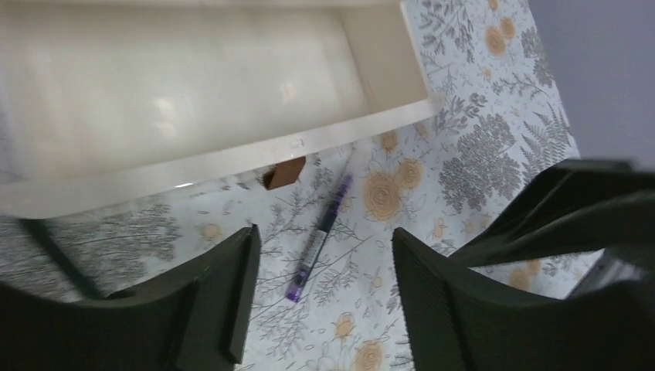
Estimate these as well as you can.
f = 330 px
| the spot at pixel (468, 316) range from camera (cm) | 6.7 |
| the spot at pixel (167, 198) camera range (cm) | 22.3 |
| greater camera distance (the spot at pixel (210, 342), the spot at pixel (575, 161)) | spot at pixel (575, 161) |
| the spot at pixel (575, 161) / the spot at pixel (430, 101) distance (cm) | 10.3 |
